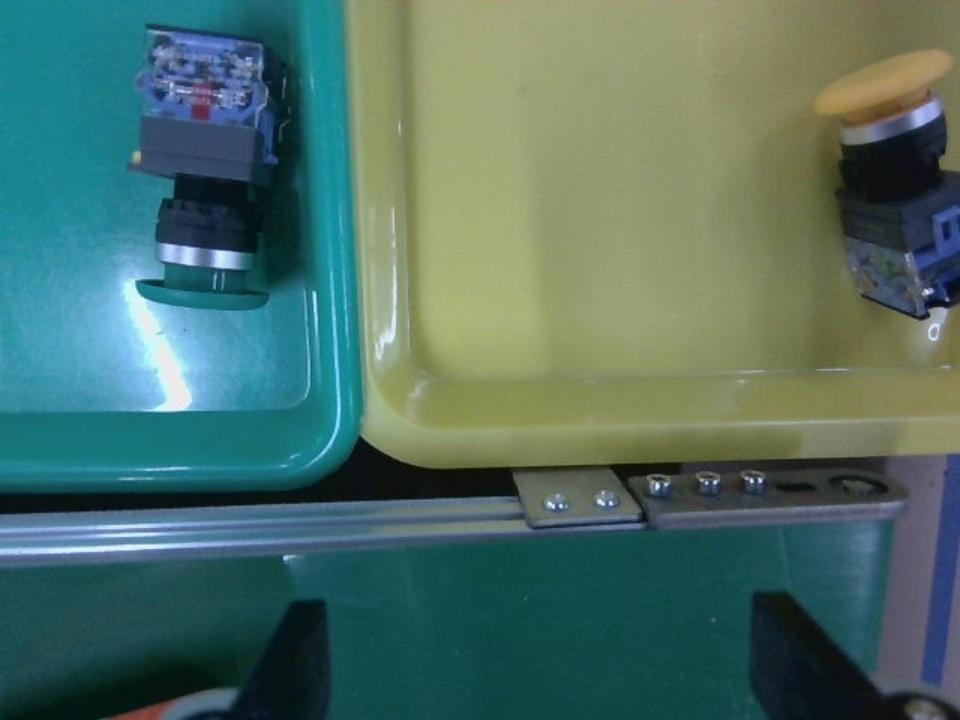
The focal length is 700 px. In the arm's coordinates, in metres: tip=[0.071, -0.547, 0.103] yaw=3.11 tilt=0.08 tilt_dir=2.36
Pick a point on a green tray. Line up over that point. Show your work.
Green tray: at (131, 393)
Where the gripper would land: (517, 543)
Gap right in the picture ≈ -0.129 m
Gap up in the picture ≈ 0.035 m
Picture right, in the arm's axes = (cos(yaw), sin(yaw)) = (cos(3.11), sin(3.11)) = (-1.000, 0.032)
Picture up, in the arm's axes = (-sin(yaw), cos(yaw)) = (-0.032, -1.000)
Move = gap right × picture right + gap up × picture up = -0.129 × (-1.000, 0.032) + 0.035 × (-0.032, -1.000) = (0.128, -0.039) m
Goal = tip + move = (0.071, -0.547) + (0.128, -0.039) = (0.199, -0.586) m
Length of the move = √(0.128² + (-0.039)²) = 0.134 m
Lined up before the move (within 0.02 m)? 0.134 ≥ 0.02, so no
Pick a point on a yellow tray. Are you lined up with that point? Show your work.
Yellow tray: at (605, 278)
Where the gripper would land: (517, 543)
Gap right in the picture ≈ 0.039 m
Gap up in the picture ≈ 0.070 m
Picture right, in the arm's axes = (cos(yaw), sin(yaw)) = (cos(3.11), sin(3.11)) = (-1.000, 0.032)
Picture up, in the arm's axes = (-sin(yaw), cos(yaw)) = (-0.032, -1.000)
Move = gap right × picture right + gap up × picture up = 0.039 × (-1.000, 0.032) + 0.070 × (-0.032, -1.000) = (-0.041, -0.069) m
Goal = tip + move = (0.071, -0.547) + (-0.041, -0.069) = (0.030, -0.616) m
Length of the move = √((-0.041)² + (-0.069)²) = 0.080 m
Lined up (within 0.02 m)? 0.080 ≥ 0.02, so no
